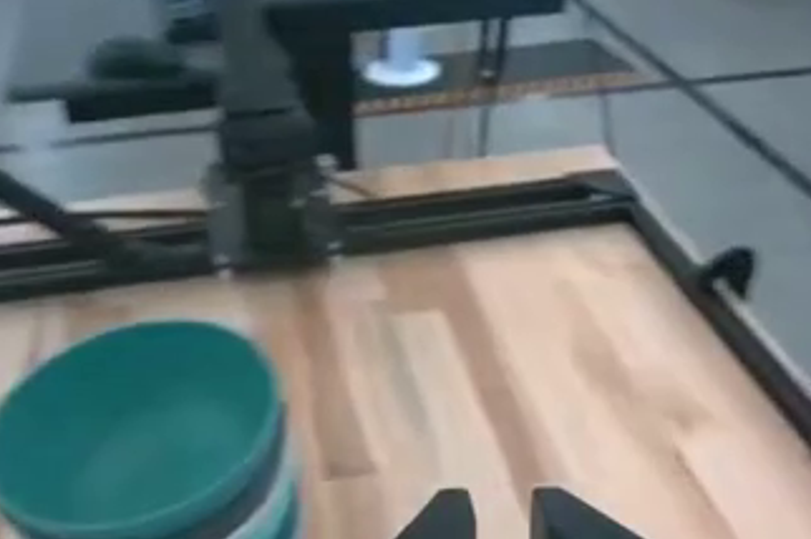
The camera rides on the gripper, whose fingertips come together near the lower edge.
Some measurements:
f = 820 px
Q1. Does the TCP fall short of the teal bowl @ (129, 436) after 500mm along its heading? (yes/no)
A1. no

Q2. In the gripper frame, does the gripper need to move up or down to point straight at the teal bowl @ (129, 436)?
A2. down

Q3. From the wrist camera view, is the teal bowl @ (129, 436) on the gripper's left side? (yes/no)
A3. yes

